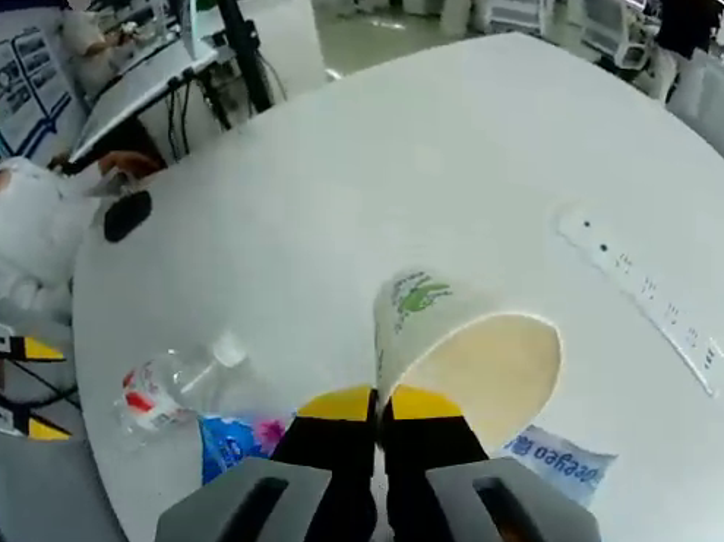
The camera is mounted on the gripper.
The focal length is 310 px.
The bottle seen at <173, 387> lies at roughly 7.5 inches from the camera.
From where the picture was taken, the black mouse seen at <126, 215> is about 14.1 inches away.
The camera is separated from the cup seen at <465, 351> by 5.2 inches.
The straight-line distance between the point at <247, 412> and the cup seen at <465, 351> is 7.5 inches.
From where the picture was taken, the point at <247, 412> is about 8.9 inches away.
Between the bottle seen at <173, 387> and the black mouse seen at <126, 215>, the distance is 12.4 inches.
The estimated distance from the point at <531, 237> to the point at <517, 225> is 0.8 inches.
